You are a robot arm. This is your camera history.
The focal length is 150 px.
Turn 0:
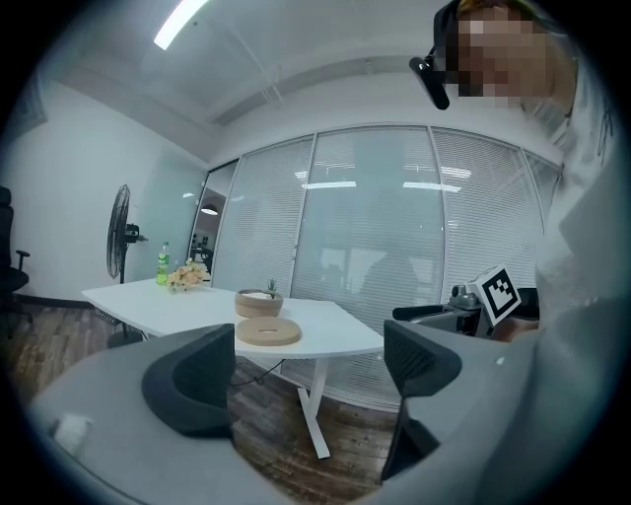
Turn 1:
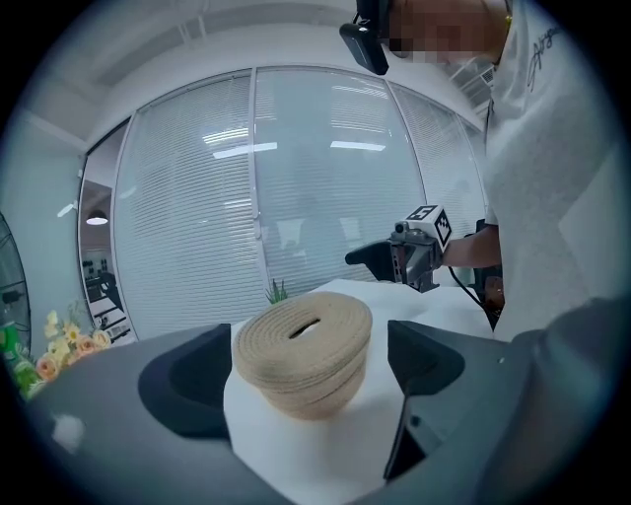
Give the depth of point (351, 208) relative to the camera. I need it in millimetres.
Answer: Maybe 782mm.
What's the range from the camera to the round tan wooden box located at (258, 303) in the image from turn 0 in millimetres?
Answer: 547mm or so.
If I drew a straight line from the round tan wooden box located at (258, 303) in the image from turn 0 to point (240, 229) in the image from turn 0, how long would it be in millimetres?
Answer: About 1217mm, straight-line.
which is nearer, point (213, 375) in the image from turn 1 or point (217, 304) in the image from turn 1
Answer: Looks like point (213, 375) in the image from turn 1.
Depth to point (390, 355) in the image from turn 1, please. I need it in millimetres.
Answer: Close to 71mm.
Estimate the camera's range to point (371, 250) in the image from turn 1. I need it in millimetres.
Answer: Close to 304mm.
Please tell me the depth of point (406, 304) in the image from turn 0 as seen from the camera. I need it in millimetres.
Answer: Around 862mm.
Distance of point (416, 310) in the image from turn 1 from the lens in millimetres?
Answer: Point (416, 310) in the image from turn 1 sits about 355mm away.
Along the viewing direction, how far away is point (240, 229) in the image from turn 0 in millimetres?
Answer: I'd estimate 1506mm.
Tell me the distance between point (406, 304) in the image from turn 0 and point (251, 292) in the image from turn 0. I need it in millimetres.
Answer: Looks like 935mm.
